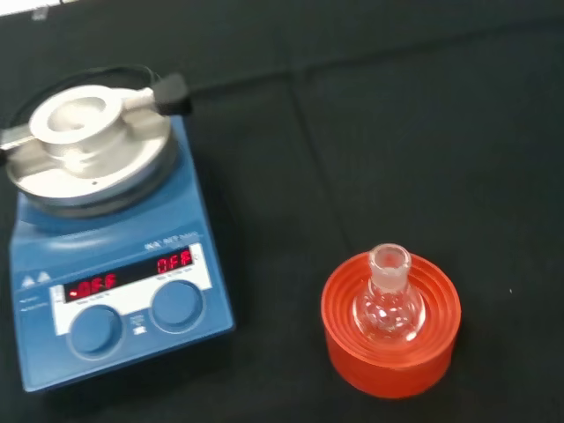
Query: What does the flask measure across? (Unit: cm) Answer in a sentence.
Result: In reality, the flask is 3.9cm wide.
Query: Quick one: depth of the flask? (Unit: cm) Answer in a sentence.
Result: The picture puts the flask at a depth of 36.1cm.
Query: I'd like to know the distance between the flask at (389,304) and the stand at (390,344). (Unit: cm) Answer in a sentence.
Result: The flask and the stand are 3.1cm apart.
